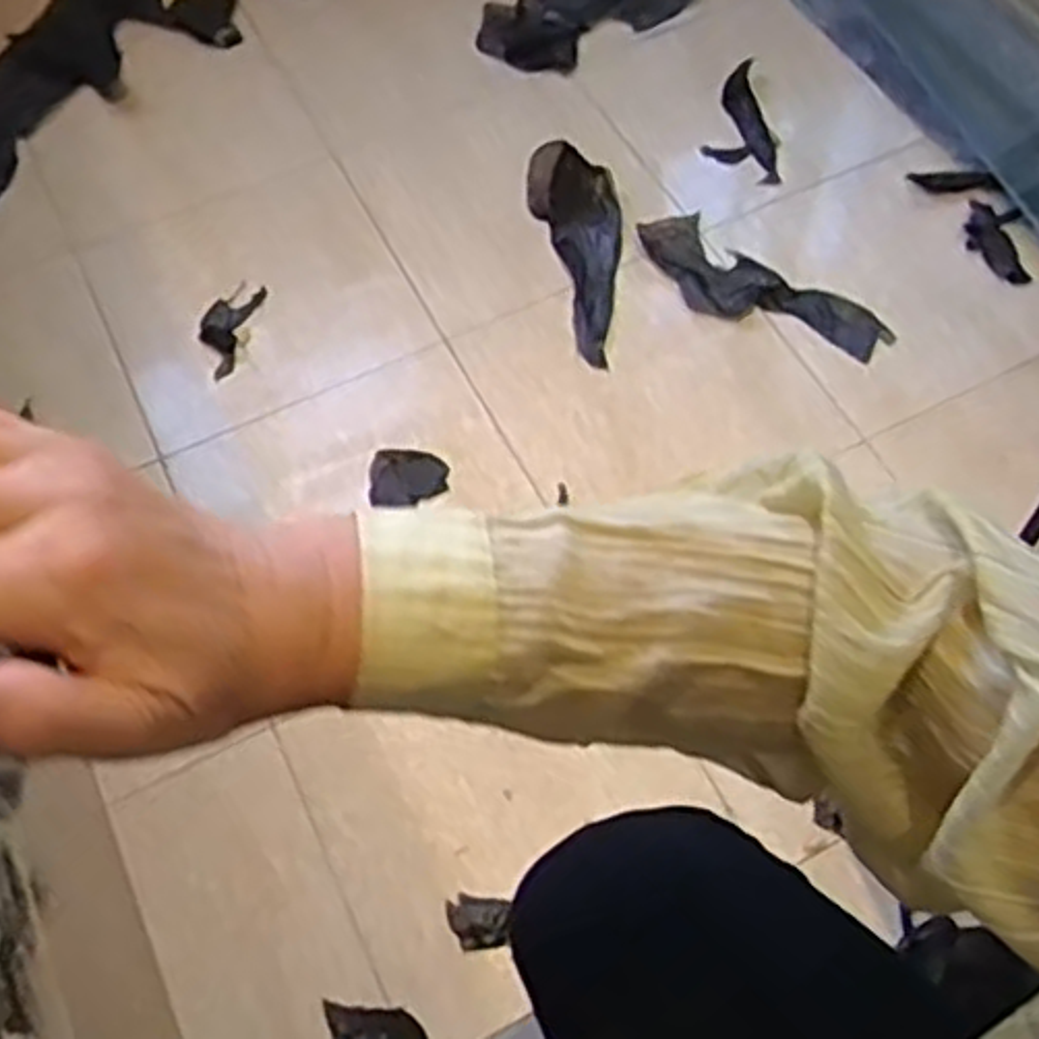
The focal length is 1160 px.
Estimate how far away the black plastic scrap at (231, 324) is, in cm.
112.6
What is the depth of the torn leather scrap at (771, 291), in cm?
114.2
